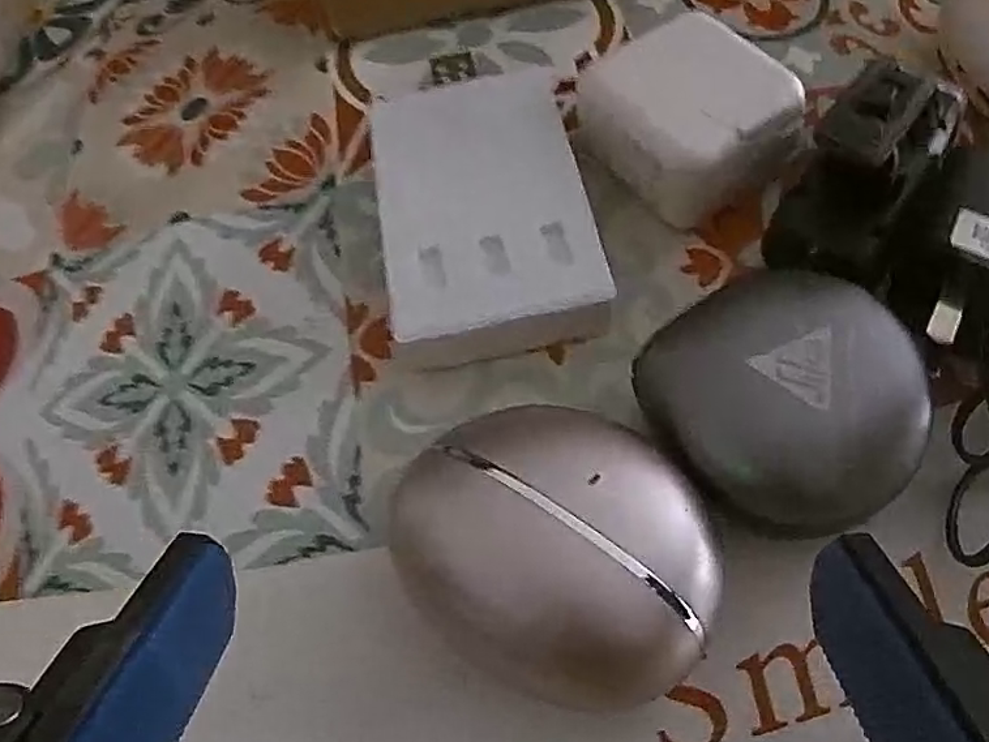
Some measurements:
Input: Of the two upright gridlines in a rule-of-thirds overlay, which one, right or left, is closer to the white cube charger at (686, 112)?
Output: right
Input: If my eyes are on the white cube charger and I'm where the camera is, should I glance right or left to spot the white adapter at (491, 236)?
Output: left
